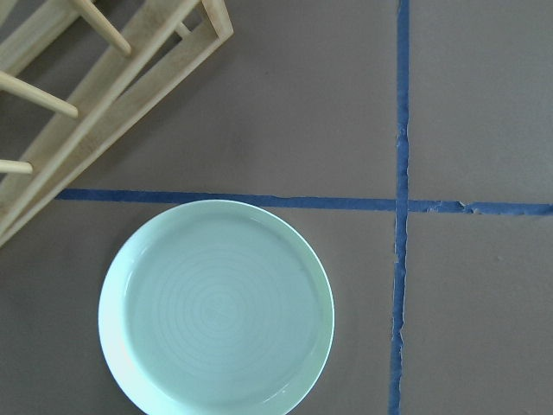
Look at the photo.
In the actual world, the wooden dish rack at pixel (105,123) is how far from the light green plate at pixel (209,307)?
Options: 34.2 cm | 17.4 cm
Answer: 17.4 cm
